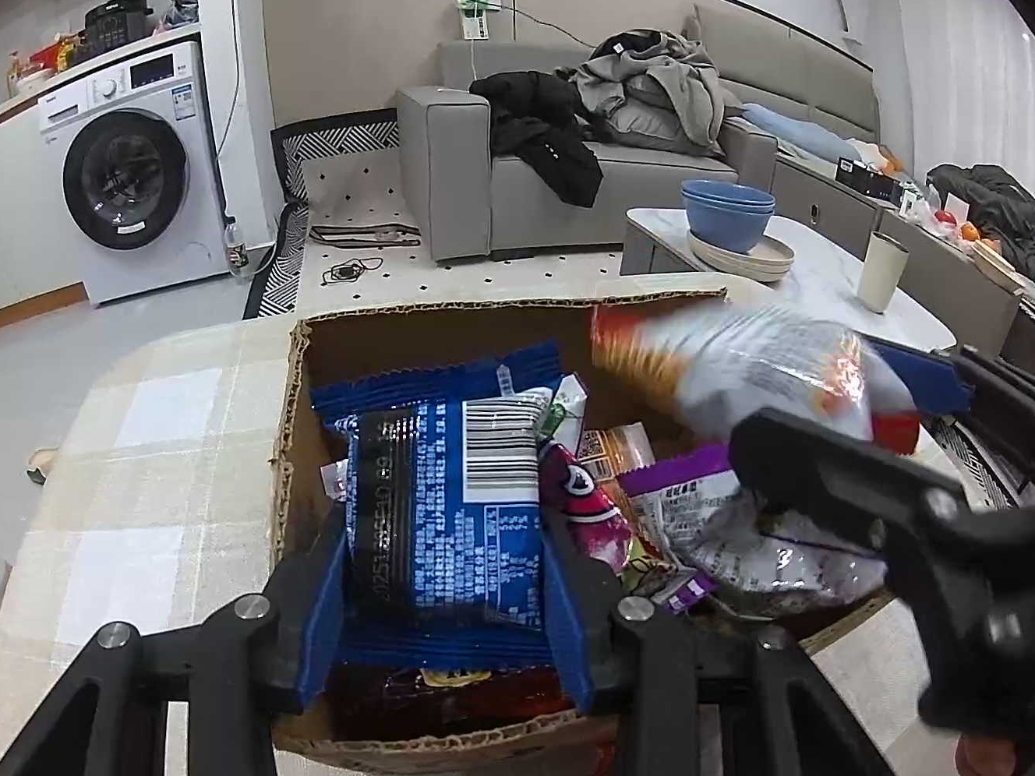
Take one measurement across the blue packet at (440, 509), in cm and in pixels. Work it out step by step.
Physical span ≈ 4.5 cm
Edges: (346, 510), (538, 509)
Span in pixels = sqrt((538 - 346)^2 + (510 - 509)^2) = 192 px
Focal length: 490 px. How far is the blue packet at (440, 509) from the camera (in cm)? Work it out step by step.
Depth = focal length * physical span / span in pixels = 490 * 4.5 / 192 = 11.5 cm
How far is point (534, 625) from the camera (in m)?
0.097
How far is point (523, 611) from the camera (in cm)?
9.7
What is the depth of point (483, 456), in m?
0.114
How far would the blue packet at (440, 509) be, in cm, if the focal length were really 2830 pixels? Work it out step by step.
Depth = focal length * physical span / span in pixels = 2830 * 4.5 / 192 = 66.3 cm
